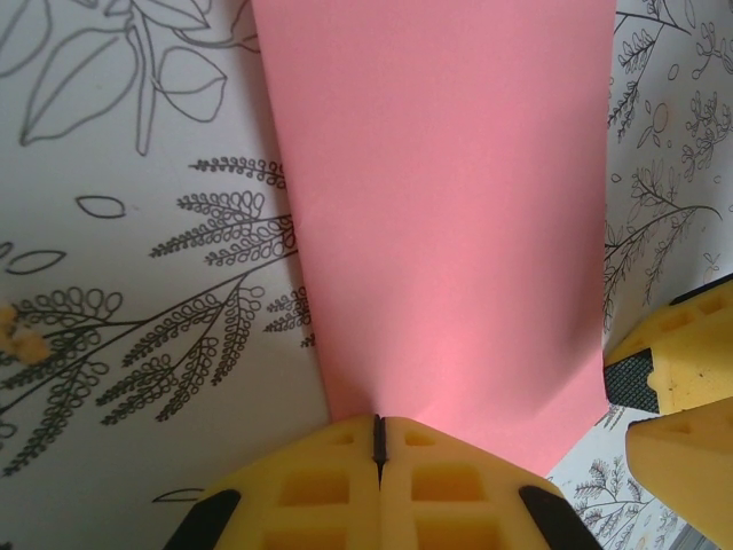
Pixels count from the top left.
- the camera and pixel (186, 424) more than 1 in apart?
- yep
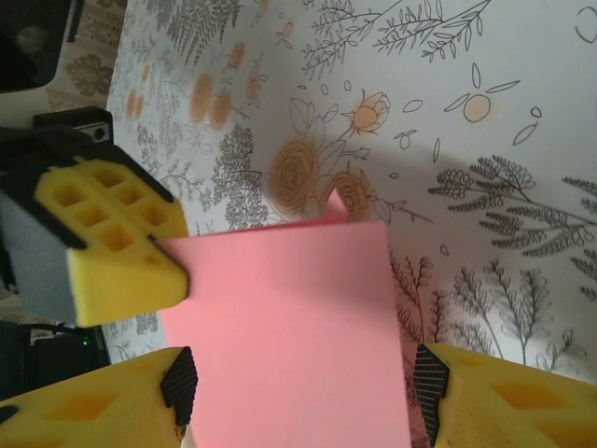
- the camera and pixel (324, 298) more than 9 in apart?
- nope
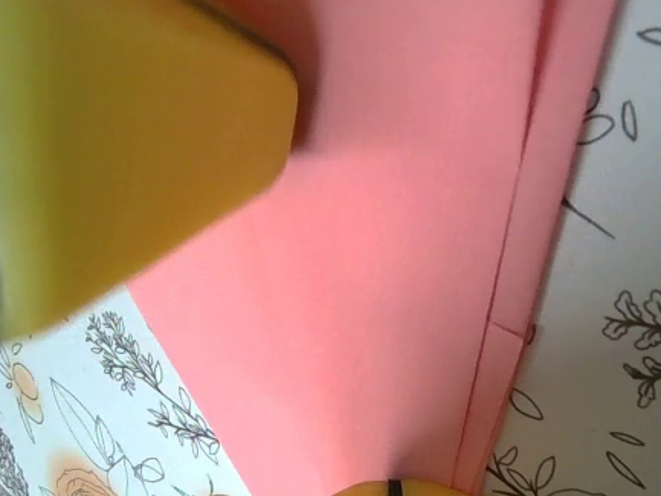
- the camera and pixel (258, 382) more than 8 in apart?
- nope
